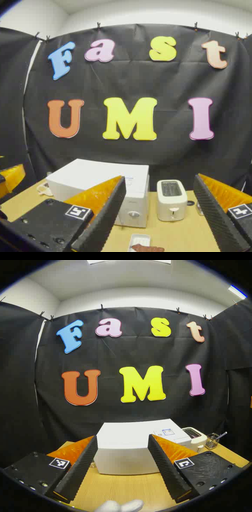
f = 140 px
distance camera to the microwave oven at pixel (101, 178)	51.7cm.
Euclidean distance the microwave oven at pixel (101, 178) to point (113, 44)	101.1cm.
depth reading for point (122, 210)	40.0cm.
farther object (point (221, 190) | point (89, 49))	Point (89, 49).
